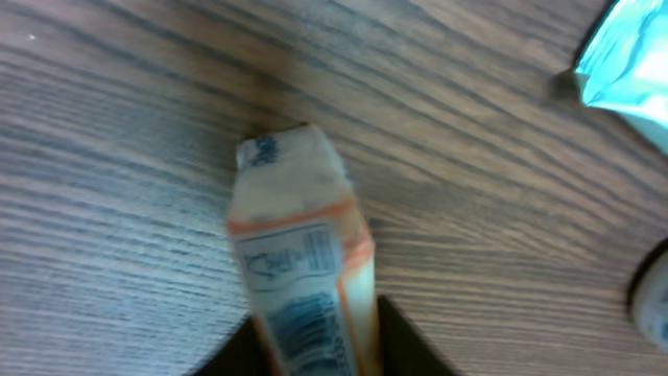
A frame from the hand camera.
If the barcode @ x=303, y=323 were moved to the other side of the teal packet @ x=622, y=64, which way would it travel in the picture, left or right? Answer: right
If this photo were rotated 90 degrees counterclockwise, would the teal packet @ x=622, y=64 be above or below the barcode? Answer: above
